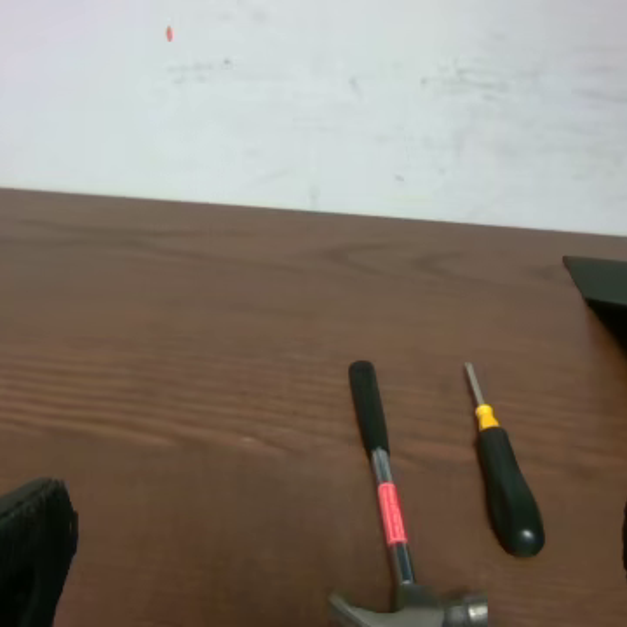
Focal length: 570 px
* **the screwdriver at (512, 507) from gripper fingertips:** 8 in
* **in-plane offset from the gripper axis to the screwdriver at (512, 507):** 3 in to the right / 5 in down
